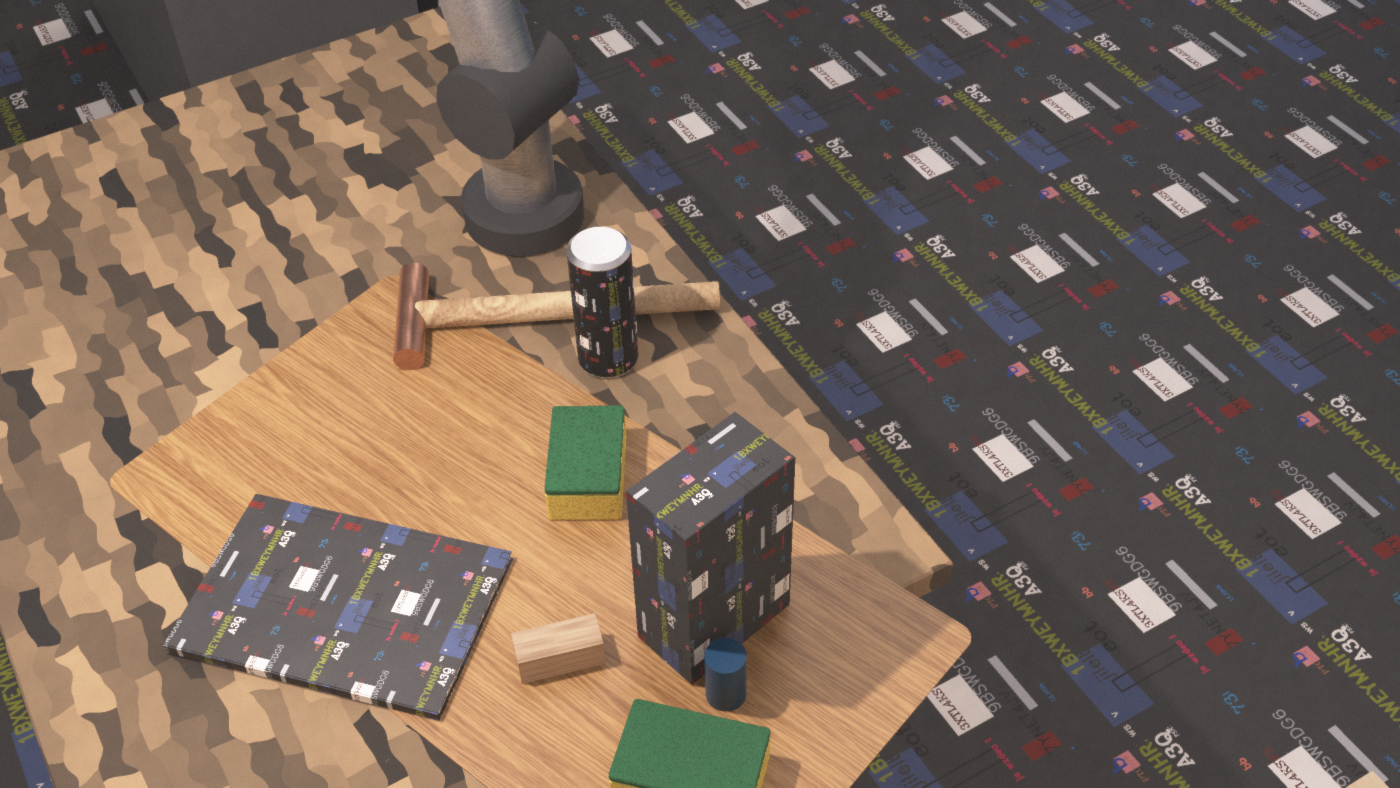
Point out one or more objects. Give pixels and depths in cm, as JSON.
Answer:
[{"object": "sponge", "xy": [586, 463], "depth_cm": 126.8}, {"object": "cylinder", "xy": [725, 674], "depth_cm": 112.1}]

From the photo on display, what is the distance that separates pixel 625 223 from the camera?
1.524 m

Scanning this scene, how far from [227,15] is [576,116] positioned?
2.213 feet

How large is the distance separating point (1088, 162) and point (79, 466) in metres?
1.687

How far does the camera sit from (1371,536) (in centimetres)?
200.4

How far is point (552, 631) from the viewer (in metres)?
1.175

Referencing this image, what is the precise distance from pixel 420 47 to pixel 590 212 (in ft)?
1.109

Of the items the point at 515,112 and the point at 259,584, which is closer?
the point at 259,584

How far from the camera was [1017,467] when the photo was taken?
6.859ft

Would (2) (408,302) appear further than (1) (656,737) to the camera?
Yes

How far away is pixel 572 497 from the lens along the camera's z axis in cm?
125.6

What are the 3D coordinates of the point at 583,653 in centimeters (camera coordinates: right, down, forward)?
(-8.5, 19.0, 116.9)

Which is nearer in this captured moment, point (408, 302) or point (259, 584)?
point (259, 584)

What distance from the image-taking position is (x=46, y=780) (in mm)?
1804

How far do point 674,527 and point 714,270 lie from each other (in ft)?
4.378

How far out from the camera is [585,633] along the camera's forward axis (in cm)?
117.3

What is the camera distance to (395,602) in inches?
47.85

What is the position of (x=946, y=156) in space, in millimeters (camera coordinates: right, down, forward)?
(390, -376, 2527)
